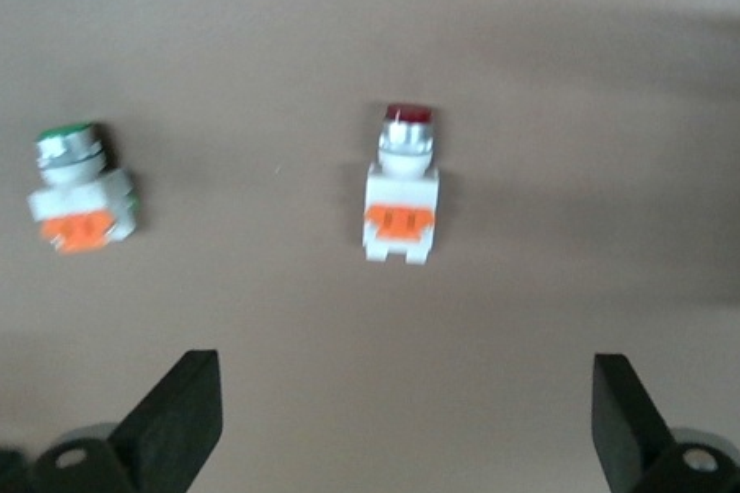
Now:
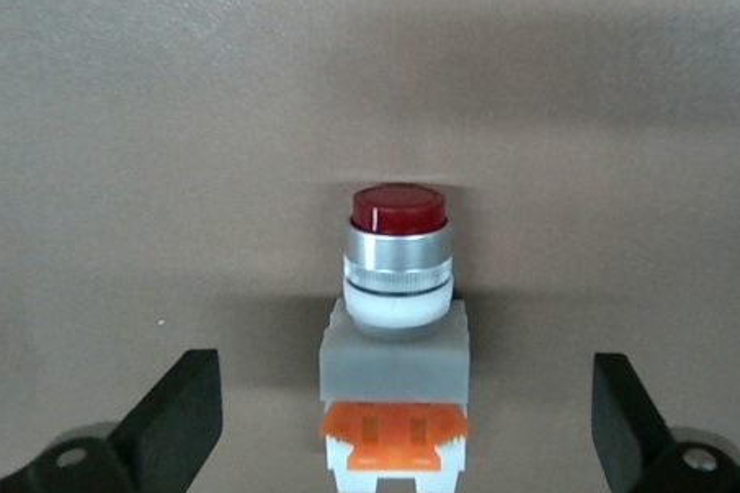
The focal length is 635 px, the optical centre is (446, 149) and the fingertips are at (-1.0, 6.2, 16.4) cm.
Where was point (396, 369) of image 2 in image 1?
[402, 191]
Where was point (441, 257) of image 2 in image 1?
[428, 138]
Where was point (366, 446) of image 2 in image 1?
[385, 228]
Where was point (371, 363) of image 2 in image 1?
[391, 187]
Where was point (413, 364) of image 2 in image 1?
[410, 189]
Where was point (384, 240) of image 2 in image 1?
[401, 128]
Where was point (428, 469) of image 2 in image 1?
[414, 243]
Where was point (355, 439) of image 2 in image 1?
[380, 223]
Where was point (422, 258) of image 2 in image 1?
[418, 139]
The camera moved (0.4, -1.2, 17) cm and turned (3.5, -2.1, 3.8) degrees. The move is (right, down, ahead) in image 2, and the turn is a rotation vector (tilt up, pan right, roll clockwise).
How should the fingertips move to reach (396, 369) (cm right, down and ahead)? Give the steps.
In image 1: (402, 191)
Lens distortion: small
With the camera's turn undone = (402, 191) rotated by (-3.5, 2.1, -3.8) degrees = (429, 232)
Disparity in y = 232 - 369 = -137 px
Pixels from centre = 232 - 149 = 83 px
Depth = (focal length * move down - pixels from centre * move ahead) / disparity = (635 * (-1.2) - 83 * 17) / (-137) = (-762 - 1411) / (-137) = -2173 / (-137) = 15.9 cm
Right of the camera = (x - centre x) * depth / focal length = (396 - 446) * 15.9 / 635 = -1.3 cm
Down from the camera = (y - centre y) * depth / focal length = (369 - 149) * 15.9 / 635 = 5.5 cm
From the fingertips = (right, down, depth) - fingertips = (-1.3, 5.5, 15.9) - (-1.0, 6.2, 16.4) = (-0.3, -0.7, -0.5) cm
If I closed now, would that point be between the fingertips? yes
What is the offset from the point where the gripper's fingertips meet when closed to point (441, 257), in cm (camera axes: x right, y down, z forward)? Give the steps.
In image 1: (428, 138)
Lens distortion: small
With the camera's turn undone = (428, 138) rotated by (-3.5, 2.1, -3.8) degrees = (452, 177)
Disparity in y = 177 - 257 = -80 px
Pixels from centre = 177 - 149 = 28 px
Depth = (focal length * move down - pixels from centre * move ahead) / disparity = (635 * (-1.2) - 28 * 17) / (-80) = (-762 - 476) / (-80) = -1238 / (-80) = 15.5 cm
Right of the camera = (x - centre x) * depth / focal length = (441 - 446) * 15.5 / 635 = -0.1 cm
Down from the camera = (y - centre y) * depth / focal length = (257 - 149) * 15.5 / 635 = 2.6 cm
From the fingertips = (right, down, depth) - fingertips = (-0.1, 2.6, 15.5) - (-1.0, 6.2, 16.4) = (0.9, -3.6, -0.9) cm
If I closed now, would that point be between the fingertips? no
